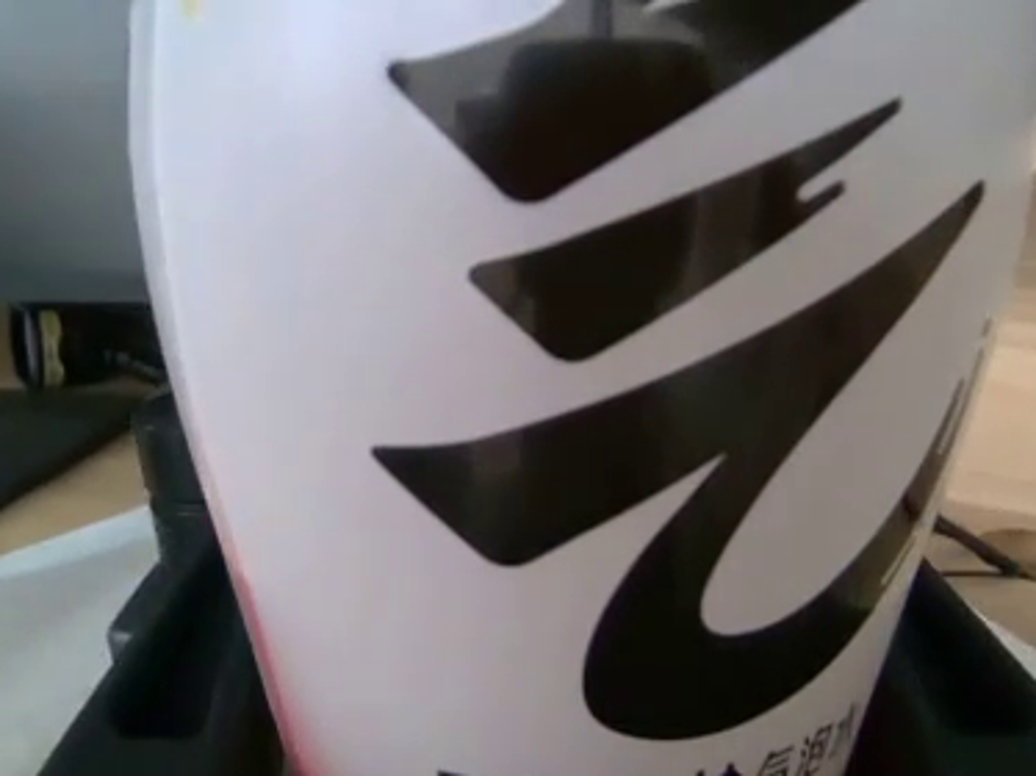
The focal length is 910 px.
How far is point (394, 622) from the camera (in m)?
0.067
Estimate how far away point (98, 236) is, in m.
0.439
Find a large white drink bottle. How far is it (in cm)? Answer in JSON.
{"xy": [583, 245], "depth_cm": 5.2}
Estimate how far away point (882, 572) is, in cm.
7.1
